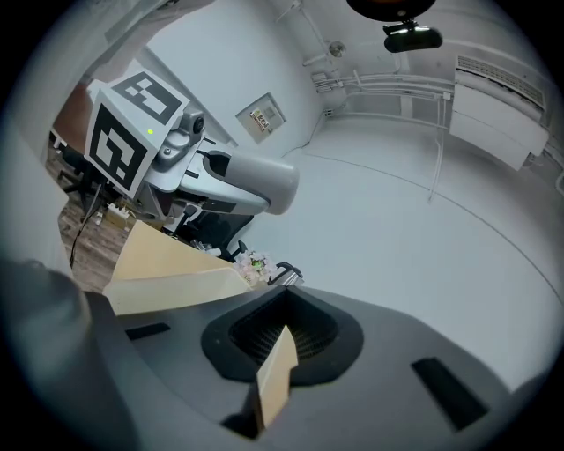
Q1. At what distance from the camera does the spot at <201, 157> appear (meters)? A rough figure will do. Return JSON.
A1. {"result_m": 0.12}

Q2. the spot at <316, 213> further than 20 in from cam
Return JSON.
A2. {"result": true}

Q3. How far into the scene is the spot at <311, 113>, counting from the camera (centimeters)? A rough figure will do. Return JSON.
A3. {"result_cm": 158}

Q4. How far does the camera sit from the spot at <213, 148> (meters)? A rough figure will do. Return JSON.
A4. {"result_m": 0.14}

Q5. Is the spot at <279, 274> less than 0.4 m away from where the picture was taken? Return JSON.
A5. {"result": false}

